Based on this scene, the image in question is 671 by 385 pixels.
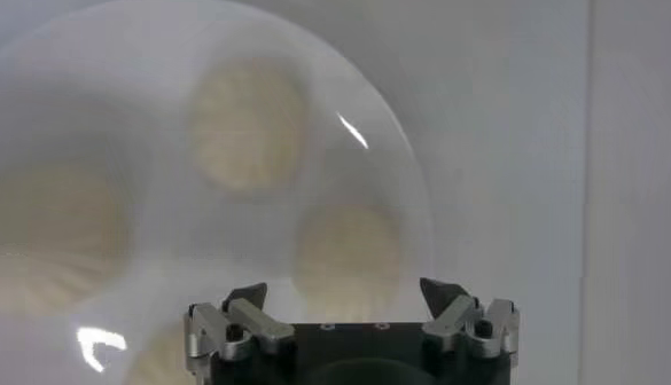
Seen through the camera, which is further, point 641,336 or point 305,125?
point 641,336

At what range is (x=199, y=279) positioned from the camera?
244 millimetres

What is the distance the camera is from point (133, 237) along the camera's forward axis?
0.761 ft

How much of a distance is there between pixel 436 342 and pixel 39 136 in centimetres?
23.8

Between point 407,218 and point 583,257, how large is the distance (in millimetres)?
207

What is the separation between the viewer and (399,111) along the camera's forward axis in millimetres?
307

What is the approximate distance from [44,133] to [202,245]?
11.1cm

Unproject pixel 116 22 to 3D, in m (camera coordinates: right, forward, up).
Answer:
(-0.128, 0.219, 0.100)

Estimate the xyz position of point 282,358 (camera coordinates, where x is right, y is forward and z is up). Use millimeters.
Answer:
(-20, 143, -64)

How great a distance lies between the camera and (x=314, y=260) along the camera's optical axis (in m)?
0.270

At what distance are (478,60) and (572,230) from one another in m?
0.186

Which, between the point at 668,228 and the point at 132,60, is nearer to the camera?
the point at 132,60

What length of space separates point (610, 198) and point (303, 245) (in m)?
0.314

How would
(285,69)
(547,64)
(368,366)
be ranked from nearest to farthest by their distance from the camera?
(368,366) < (285,69) < (547,64)

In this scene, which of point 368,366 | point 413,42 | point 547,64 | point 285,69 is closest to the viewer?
point 368,366

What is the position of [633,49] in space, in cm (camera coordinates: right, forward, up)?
(30.5, 39.2, 14.6)

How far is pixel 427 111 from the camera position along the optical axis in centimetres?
31.6

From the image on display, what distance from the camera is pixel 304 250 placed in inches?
10.58

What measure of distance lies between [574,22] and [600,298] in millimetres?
271

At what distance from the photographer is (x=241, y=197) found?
0.256 meters

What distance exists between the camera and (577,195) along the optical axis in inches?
14.47

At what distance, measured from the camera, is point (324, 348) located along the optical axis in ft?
0.486

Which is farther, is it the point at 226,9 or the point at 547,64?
the point at 547,64
